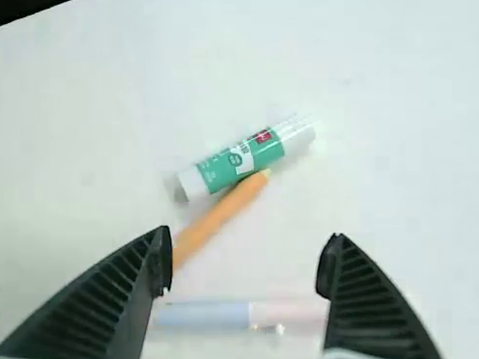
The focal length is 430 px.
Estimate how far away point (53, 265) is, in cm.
26.0
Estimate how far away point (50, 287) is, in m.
0.255
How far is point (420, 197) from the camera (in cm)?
25.6
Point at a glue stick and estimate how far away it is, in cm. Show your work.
Location: (222, 170)
Edge pixels: (240, 142), (254, 172)
Apparent size = √((254 − 240)² + (172 − 142)²) = 33 px
Actual size ≈ 2.0 cm
Distance = focal length × actual size / apparent size = 430 × 2.0 / 33 = 26.1 cm
